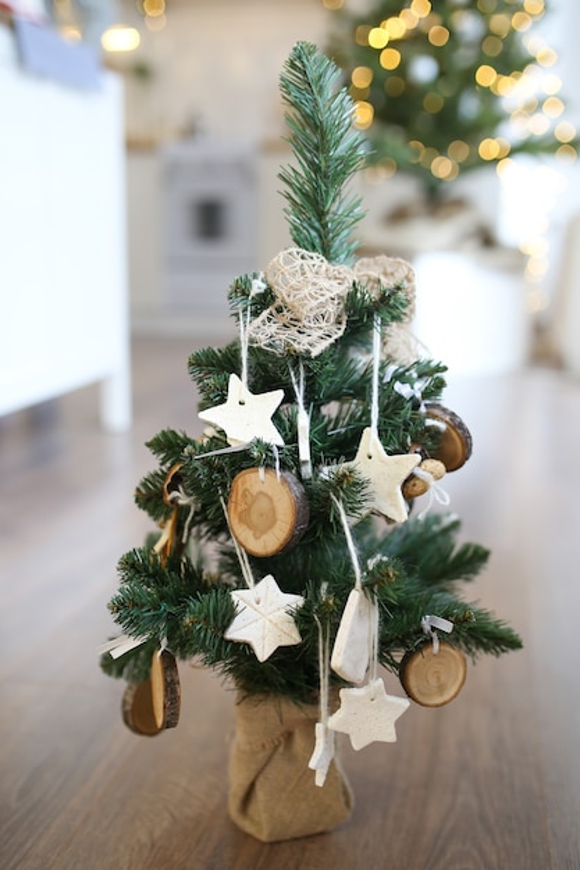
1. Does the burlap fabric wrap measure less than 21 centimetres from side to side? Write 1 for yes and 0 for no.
1
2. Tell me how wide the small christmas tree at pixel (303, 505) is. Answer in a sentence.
The breadth of the small christmas tree at pixel (303, 505) is about 26.1 centimetres.
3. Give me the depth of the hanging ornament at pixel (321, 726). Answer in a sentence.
The scene depth at the hanging ornament at pixel (321, 726) is 93.6 centimetres.
